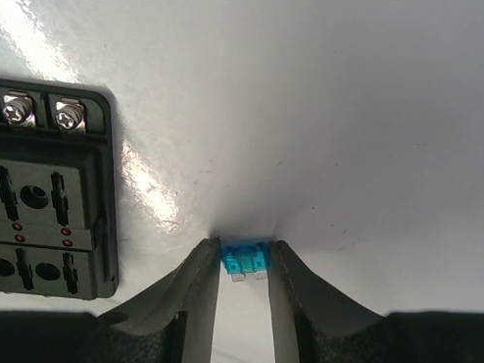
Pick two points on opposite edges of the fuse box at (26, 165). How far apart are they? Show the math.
Physical size: about 7.3 cm
Edge pixels: (26, 80), (26, 293)
Size in pixels = 293 - 80 = 213 px
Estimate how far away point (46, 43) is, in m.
0.110
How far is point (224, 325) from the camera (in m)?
0.175
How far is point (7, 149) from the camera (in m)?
0.110
